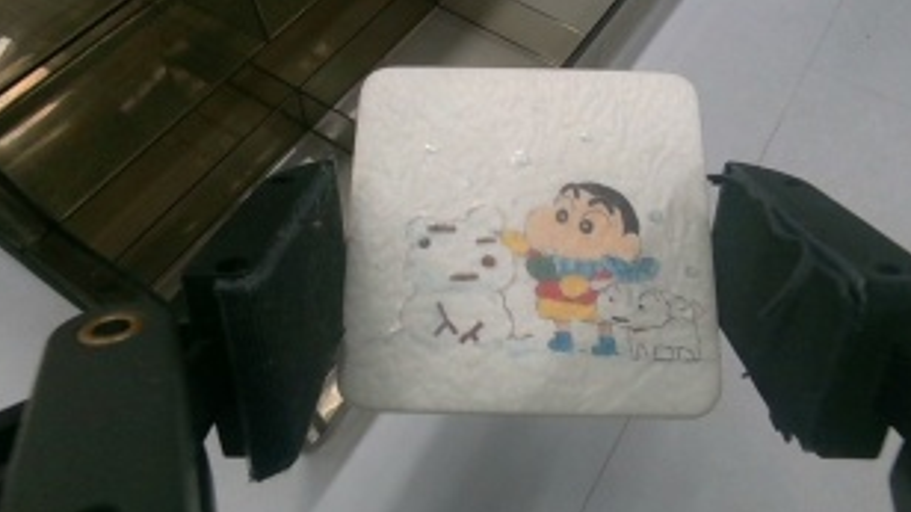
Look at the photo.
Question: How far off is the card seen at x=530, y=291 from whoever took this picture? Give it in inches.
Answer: Approximately 3.6 in.

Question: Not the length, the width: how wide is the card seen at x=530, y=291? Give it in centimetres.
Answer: Around 5.2 cm across.

